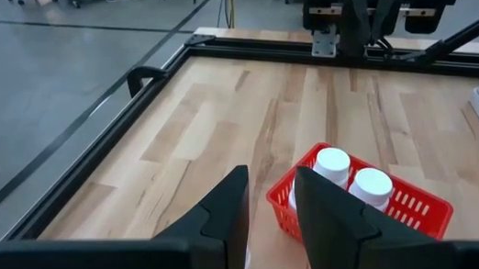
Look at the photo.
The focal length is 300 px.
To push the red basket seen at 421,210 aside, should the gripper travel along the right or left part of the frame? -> right
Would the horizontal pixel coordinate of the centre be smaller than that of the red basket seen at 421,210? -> yes
